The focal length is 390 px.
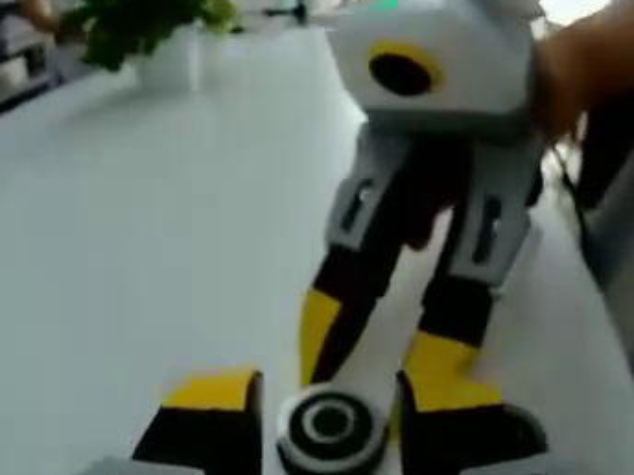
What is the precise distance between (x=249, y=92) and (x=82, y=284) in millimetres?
480

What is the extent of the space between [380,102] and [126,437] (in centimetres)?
18.2

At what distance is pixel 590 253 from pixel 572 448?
0.16 meters

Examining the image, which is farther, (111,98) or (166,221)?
(111,98)

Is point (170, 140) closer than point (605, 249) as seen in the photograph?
No

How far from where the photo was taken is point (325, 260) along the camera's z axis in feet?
0.58

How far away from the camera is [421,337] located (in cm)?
13.7

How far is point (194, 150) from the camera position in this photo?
421 millimetres

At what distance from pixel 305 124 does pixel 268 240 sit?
0.799 feet

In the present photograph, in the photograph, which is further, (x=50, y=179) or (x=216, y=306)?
(x=50, y=179)

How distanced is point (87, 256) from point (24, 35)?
9.348 feet

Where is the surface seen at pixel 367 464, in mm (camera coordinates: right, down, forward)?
(18, 85, 128)

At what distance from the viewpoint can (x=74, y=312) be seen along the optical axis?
212 mm

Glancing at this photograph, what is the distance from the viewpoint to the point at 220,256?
25.7 cm

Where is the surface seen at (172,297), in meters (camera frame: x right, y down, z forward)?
(-0.087, 0.038, 0.226)

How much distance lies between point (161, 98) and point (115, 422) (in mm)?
643

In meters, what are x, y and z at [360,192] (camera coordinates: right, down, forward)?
(0.020, -0.020, 0.177)

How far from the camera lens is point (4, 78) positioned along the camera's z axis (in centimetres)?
161.0

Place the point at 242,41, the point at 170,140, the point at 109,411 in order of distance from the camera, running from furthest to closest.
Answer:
the point at 242,41 > the point at 170,140 > the point at 109,411

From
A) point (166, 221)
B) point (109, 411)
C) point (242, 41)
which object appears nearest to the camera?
point (109, 411)

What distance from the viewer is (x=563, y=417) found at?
0.14m

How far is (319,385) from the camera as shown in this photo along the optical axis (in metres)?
0.15

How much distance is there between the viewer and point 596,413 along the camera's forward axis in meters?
0.14
